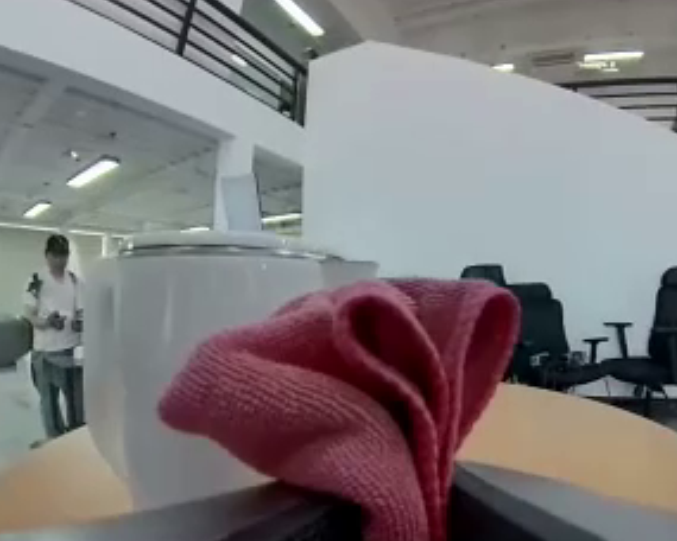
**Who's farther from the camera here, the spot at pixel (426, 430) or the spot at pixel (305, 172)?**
spot at pixel (305, 172)

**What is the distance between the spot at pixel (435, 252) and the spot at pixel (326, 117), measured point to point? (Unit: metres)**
1.95

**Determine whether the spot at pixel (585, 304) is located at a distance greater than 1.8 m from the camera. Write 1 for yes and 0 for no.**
1

